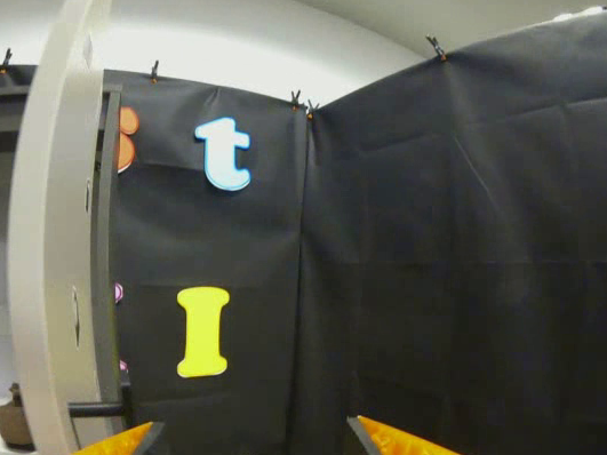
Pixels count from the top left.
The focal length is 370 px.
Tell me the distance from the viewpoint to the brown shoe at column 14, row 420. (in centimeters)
Its depth is about 33.5 centimeters.
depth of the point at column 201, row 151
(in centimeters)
105.7 centimeters, roughly.
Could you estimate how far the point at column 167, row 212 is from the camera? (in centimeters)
Approximately 97.0 centimeters.
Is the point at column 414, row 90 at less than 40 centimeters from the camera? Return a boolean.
false
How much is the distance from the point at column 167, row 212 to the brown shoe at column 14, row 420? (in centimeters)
Straight line: 72.7 centimeters.
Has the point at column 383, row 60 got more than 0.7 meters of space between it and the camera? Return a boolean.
true
